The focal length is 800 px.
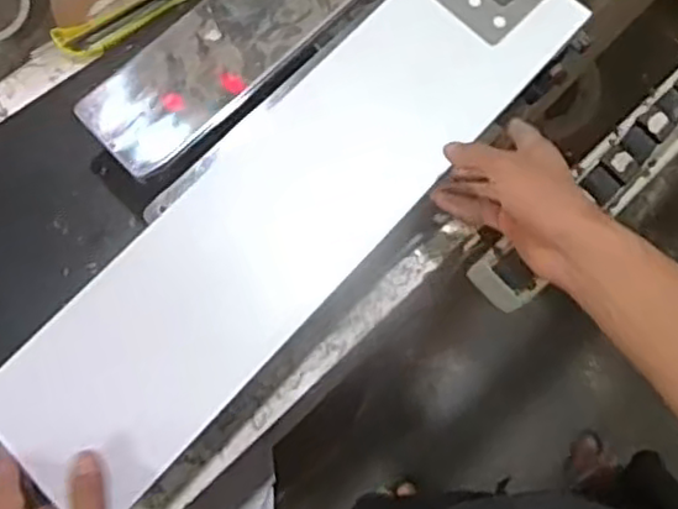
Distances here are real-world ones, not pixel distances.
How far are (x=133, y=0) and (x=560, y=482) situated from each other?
110.2 centimetres

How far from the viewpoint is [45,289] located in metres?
0.703

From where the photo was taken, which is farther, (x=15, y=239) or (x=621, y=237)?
(x=15, y=239)

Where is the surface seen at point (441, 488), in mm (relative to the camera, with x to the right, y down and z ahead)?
(180, 401, 1495)

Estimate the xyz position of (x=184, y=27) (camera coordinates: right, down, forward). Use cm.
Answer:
(-13.1, -19.2, 65.7)

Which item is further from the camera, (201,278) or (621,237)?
(201,278)

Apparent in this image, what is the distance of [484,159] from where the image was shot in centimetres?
56.6

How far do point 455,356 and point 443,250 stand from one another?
80.7 cm

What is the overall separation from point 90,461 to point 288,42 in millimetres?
348

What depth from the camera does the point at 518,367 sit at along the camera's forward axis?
4.871 feet

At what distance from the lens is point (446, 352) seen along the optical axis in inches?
59.19

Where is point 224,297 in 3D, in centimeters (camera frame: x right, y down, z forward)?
(-10.1, 3.4, 71.4)

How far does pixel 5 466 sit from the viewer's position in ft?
1.908

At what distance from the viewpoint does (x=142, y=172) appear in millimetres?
633

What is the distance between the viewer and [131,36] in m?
0.741

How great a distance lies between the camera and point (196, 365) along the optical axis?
0.701 metres

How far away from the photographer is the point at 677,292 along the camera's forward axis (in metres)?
0.481

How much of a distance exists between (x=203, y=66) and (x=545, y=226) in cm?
31.2

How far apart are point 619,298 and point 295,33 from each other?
331mm

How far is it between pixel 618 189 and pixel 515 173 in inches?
5.87
